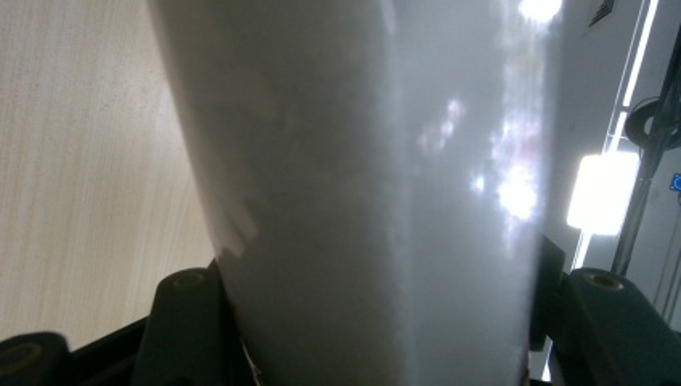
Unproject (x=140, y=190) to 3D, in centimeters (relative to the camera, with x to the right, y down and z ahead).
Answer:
(-12.5, -0.1, 21.7)

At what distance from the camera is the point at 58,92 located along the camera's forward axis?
14.7 centimetres

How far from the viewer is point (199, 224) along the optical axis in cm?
31.8

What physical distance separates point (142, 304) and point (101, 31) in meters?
0.179

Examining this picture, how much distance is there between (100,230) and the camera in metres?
0.189

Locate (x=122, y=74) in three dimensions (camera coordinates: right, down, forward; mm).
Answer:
(-114, -62, 182)

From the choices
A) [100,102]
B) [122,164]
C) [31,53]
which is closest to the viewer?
[31,53]

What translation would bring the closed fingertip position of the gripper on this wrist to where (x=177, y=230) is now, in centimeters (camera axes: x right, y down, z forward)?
(-13.8, 2.4, 16.4)

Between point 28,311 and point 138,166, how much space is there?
3.57 inches

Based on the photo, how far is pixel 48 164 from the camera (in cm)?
14.9

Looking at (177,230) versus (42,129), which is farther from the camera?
(177,230)

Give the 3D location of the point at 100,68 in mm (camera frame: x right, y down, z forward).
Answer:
(-115, -60, 167)

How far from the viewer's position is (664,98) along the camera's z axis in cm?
73.6

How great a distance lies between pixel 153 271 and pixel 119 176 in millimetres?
88

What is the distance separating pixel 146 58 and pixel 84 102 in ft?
0.167

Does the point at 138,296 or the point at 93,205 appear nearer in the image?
the point at 93,205

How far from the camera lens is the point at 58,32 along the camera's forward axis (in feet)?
0.466

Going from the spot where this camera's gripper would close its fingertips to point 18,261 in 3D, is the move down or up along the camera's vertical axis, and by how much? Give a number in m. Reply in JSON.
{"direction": "down", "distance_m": 0.022}

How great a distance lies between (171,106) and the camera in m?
0.233

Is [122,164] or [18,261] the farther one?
[122,164]

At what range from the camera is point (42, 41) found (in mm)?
136

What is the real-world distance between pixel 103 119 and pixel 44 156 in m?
0.037

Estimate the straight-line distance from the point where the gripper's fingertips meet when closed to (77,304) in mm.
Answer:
171

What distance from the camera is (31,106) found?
5.38 inches

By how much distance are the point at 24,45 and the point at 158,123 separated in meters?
0.093

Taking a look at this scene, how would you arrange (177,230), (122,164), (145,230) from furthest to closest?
1. (177,230)
2. (145,230)
3. (122,164)
